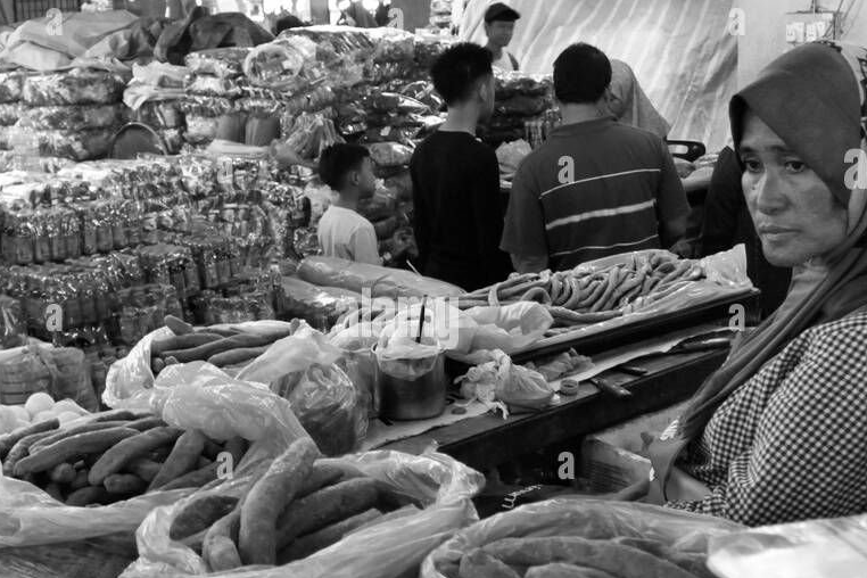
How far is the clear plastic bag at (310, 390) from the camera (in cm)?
290.4
